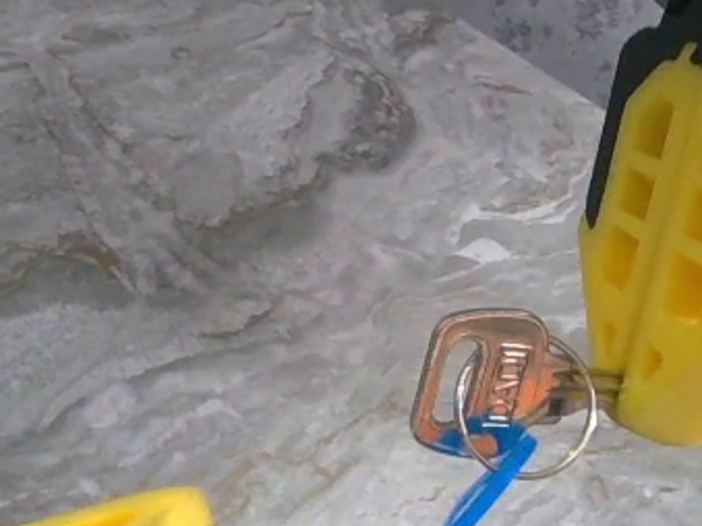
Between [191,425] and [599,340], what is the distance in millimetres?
268

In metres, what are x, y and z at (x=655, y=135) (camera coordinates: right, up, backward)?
(0.053, 0.022, -0.135)

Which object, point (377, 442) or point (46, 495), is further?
point (377, 442)

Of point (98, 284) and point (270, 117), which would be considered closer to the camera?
point (98, 284)

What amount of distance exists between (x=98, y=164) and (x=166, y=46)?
0.396 ft

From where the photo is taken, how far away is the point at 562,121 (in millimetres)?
618

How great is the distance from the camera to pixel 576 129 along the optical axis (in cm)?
61.8

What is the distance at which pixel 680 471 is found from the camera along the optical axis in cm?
42.7

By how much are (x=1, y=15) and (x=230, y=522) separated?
13.63 inches

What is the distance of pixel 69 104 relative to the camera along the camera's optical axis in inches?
19.12

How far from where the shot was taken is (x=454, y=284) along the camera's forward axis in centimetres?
47.4

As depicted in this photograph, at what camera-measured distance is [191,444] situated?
1.216 ft

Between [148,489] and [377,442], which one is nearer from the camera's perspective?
[148,489]

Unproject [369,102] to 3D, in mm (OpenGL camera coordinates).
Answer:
(14, 112, -566)

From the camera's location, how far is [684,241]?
0.122 meters

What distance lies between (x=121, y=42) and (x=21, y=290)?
0.204 m

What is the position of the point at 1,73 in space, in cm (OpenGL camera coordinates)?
(-19.5, 10.8, -48.7)

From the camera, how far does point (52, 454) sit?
353 millimetres

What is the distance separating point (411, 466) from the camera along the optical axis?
389 mm

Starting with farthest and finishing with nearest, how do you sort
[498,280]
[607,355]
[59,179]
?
[498,280], [59,179], [607,355]

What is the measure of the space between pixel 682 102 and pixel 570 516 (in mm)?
312

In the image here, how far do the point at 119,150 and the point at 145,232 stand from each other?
6.2cm

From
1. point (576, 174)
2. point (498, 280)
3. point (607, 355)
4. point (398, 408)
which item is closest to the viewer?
point (607, 355)
